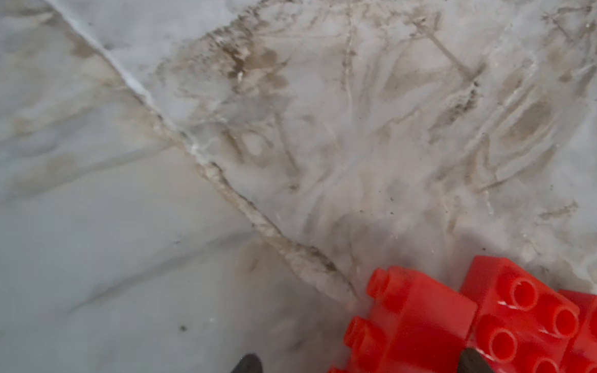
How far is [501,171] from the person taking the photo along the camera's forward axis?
0.409 feet

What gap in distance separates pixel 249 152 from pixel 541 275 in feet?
0.39

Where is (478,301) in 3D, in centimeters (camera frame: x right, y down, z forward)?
(5.8, 3.5, 10.3)

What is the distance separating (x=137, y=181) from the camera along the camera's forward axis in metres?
0.12

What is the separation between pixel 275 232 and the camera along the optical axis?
12.2cm

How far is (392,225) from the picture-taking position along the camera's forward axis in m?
0.12

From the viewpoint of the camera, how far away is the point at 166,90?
0.13 metres

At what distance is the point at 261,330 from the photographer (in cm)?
11.8

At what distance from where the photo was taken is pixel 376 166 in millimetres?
125

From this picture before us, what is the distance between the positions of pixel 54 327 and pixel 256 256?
60 millimetres

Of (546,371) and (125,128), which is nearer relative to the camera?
(546,371)

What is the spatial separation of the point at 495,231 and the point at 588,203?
4.5cm

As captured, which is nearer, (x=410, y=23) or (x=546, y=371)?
(x=546, y=371)

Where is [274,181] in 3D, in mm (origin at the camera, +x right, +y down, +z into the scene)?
(-7, -2, 124)

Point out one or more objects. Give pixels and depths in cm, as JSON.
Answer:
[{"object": "tipped red brick", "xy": [401, 348], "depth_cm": 9.0}]

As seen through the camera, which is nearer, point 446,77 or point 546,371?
point 546,371

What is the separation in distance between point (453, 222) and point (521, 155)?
4.0cm

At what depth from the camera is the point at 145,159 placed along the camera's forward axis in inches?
4.93
